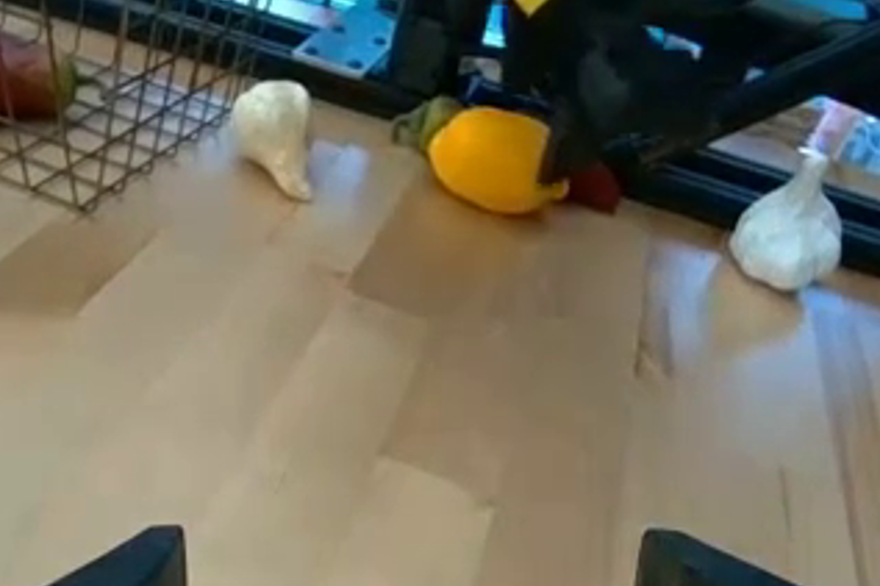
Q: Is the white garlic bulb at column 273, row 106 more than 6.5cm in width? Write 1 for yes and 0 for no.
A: 0
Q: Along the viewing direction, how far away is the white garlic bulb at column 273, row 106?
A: 48.9cm.
